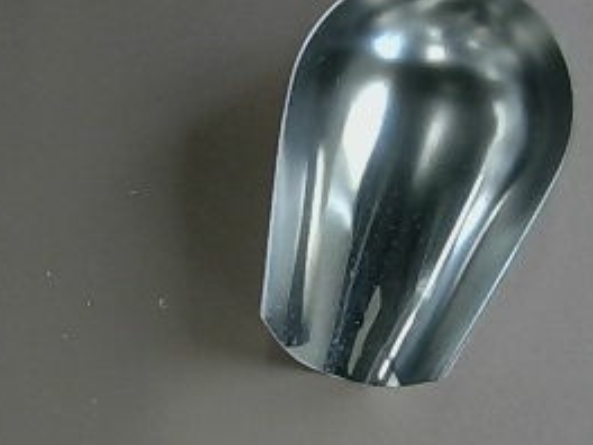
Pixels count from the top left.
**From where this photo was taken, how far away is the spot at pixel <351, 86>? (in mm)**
364

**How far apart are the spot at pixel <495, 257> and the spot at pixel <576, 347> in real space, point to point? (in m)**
0.053

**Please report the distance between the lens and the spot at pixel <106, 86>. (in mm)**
393

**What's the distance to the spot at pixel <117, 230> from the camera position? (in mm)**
388

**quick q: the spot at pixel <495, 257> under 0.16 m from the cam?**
No

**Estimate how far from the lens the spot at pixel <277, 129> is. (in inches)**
15.4

